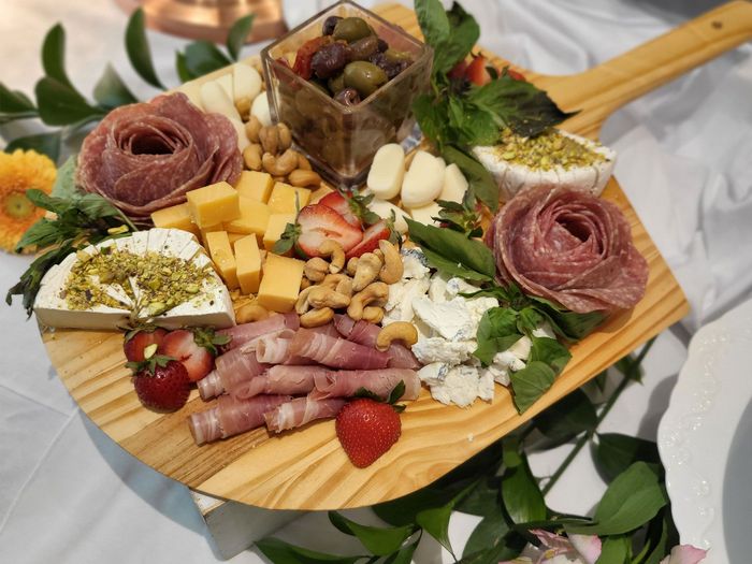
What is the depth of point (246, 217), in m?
0.430
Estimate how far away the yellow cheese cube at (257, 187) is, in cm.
44.8
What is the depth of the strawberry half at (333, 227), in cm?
42.2
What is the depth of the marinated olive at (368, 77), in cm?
43.0
